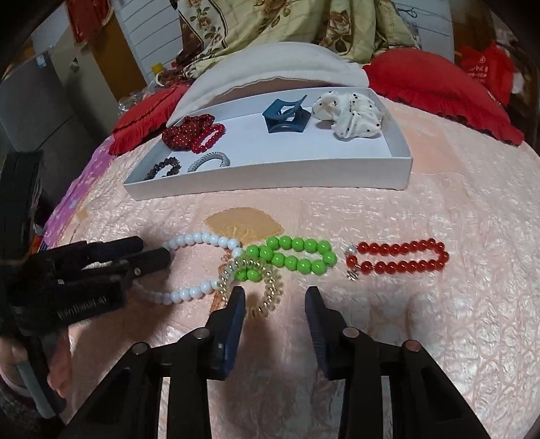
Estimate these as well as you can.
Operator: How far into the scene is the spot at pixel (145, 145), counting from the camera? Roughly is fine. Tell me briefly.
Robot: About 41 cm.
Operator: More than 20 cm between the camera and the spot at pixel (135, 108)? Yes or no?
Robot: yes
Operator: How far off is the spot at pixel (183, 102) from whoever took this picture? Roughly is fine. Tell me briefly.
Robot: Maybe 39 cm.
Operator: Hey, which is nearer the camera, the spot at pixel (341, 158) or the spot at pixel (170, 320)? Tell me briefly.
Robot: The spot at pixel (170, 320) sits closer.
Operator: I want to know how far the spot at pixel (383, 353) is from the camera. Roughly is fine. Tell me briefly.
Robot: That's 6 cm.
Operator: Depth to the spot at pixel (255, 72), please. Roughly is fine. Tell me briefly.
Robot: The depth is 32 cm.
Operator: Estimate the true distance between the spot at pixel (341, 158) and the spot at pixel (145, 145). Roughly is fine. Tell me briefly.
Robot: Best guess: 45 cm.
